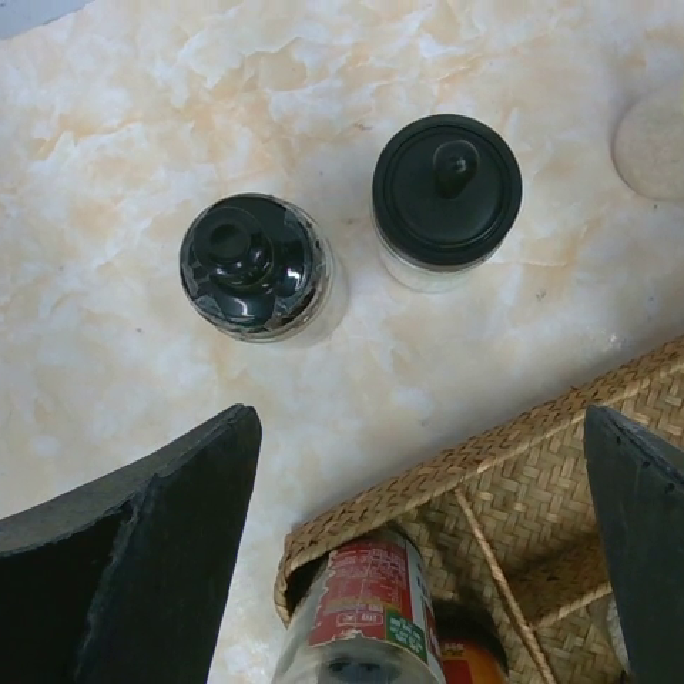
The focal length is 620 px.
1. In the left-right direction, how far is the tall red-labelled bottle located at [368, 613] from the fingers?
1.8 centimeters to the left
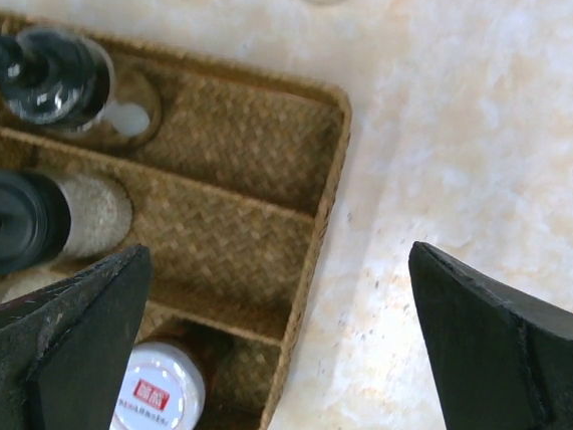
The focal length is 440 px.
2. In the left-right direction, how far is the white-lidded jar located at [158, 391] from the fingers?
7.5 centimeters to the left
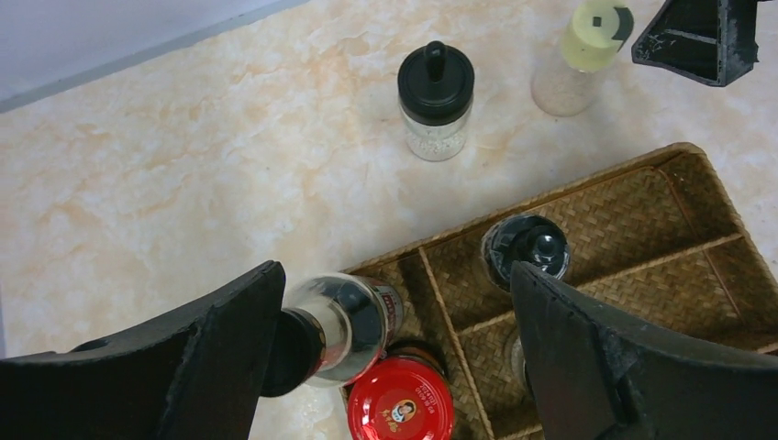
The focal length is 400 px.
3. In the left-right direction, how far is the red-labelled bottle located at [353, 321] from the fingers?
2.2 centimeters to the left
